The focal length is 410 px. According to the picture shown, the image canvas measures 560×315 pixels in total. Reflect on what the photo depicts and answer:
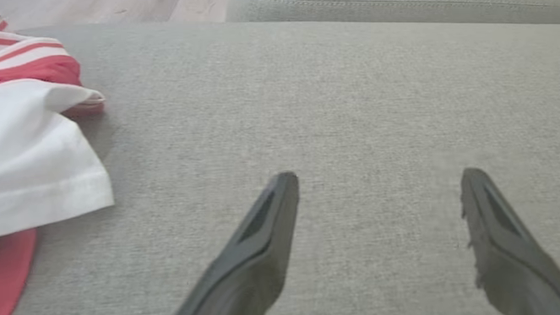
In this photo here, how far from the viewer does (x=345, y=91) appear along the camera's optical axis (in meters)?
0.279

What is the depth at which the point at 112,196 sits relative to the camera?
214 mm

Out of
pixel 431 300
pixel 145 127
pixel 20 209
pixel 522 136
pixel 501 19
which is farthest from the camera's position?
pixel 501 19

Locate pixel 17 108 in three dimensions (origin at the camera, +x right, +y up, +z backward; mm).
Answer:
(-118, 23, -216)

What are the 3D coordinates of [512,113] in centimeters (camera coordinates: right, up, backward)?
(15.2, 2.9, -24.7)

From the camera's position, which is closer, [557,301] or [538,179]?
[557,301]

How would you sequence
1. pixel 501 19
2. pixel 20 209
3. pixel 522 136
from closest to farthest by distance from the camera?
pixel 20 209, pixel 522 136, pixel 501 19

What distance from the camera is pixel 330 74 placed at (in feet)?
0.986

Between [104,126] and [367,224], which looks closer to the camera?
[367,224]

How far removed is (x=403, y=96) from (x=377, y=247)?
124 millimetres

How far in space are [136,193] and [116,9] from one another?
1.309m

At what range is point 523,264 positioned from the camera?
0.067 meters

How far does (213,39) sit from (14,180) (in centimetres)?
21.4

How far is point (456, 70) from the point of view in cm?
29.5

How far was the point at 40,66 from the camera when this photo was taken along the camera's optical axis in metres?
0.275

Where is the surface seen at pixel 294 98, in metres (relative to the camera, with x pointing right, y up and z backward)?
(0.010, 0.039, -0.277)

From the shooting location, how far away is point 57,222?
217mm

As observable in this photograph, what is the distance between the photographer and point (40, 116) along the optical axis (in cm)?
22.0

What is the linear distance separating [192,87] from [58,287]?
0.151 m

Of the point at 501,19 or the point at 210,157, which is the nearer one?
the point at 210,157

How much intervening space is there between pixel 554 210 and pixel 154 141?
0.726 ft

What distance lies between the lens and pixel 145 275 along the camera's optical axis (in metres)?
0.190

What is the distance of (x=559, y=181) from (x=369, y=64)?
16.3cm
